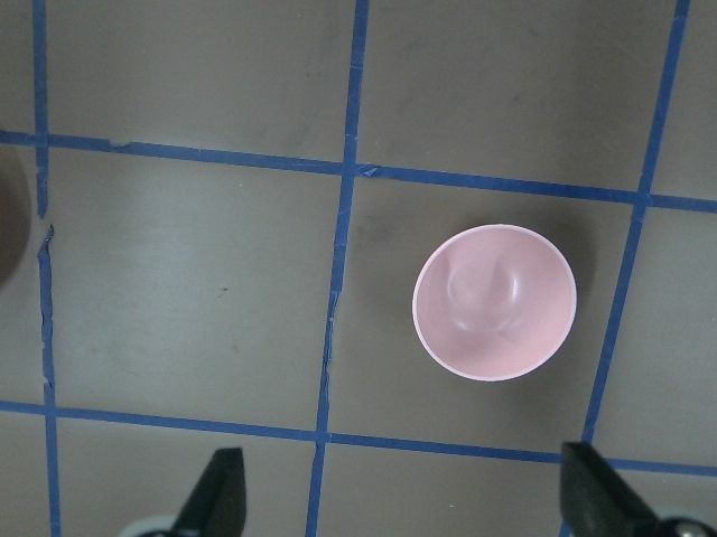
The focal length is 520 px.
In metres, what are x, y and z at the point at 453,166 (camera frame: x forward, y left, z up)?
(0.410, -0.073, 0.082)

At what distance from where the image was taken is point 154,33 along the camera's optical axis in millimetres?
389

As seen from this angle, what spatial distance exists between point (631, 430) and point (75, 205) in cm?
51.1

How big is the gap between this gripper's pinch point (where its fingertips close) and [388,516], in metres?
0.367

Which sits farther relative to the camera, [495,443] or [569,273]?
[495,443]

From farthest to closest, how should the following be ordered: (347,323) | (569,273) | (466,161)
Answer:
(347,323) > (466,161) > (569,273)

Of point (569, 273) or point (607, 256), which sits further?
point (607, 256)

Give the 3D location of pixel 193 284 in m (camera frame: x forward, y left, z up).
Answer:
(0.434, 0.139, -0.012)

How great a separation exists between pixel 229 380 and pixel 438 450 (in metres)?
0.197

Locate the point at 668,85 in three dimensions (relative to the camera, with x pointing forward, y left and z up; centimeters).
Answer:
(39.3, -23.4, 14.0)

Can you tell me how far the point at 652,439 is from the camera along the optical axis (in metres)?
0.462

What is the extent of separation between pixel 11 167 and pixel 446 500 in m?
0.469

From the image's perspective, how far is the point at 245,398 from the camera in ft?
1.502

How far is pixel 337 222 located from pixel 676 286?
28.5 cm

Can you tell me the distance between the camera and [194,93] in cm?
39.9

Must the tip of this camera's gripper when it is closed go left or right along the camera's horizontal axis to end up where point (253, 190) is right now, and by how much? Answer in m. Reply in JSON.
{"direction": "left", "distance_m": 0.097}

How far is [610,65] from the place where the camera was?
39.0cm

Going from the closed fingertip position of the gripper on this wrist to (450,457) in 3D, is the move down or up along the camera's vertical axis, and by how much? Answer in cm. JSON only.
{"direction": "down", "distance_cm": 11.1}

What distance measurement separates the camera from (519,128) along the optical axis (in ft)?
1.318

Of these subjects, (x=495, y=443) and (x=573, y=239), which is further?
(x=495, y=443)

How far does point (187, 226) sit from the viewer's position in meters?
0.423

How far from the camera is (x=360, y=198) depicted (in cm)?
41.6

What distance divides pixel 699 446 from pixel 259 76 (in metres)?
0.493

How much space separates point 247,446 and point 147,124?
288mm

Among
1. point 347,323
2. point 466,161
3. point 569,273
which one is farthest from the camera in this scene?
point 347,323

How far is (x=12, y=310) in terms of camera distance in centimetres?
44.1

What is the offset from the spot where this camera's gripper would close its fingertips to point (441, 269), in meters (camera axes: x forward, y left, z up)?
(0.265, -0.055, 0.059)
